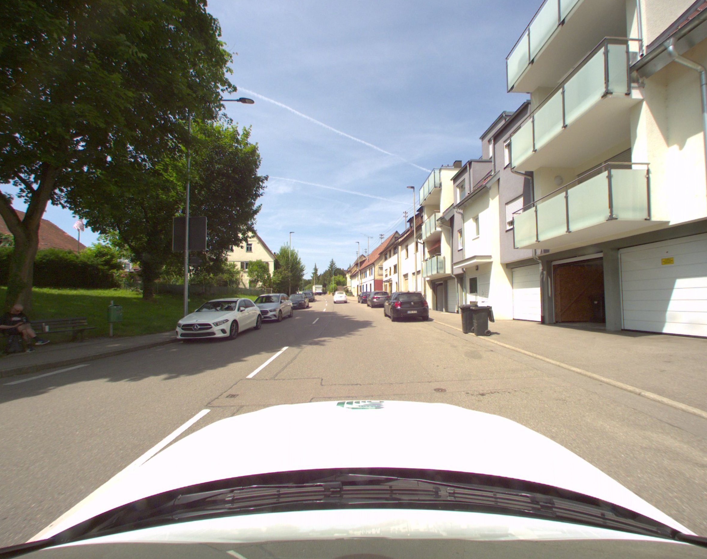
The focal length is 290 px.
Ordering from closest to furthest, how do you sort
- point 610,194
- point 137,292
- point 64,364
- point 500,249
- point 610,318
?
point 610,194, point 64,364, point 610,318, point 500,249, point 137,292

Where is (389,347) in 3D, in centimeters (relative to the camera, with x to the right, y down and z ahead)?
(97, 181, 781)

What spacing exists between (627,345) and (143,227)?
22306 millimetres

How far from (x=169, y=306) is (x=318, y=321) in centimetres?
901

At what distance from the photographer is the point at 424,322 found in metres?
13.2

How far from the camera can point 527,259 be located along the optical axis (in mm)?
11776

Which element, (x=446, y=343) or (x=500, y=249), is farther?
(x=500, y=249)

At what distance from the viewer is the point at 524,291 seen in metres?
12.4

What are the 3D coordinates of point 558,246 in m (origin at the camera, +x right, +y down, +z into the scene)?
(6.83, -1.06, 9.70)

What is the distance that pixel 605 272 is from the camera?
328 inches

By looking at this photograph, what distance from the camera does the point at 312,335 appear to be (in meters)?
10.3

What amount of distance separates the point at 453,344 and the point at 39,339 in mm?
11018

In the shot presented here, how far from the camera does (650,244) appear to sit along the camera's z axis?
24.3 feet

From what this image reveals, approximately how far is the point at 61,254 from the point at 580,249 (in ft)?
91.2

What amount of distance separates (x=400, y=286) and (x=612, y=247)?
25419mm

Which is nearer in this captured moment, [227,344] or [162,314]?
[227,344]

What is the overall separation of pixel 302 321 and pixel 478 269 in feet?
30.8

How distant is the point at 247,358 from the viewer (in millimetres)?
6962

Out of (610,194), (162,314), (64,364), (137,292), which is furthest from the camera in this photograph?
(137,292)

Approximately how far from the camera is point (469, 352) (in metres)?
6.84

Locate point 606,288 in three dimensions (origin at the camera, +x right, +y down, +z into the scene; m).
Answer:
(7.23, 0.25, 8.29)

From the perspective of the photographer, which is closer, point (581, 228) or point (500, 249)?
point (581, 228)

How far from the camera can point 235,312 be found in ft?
34.6
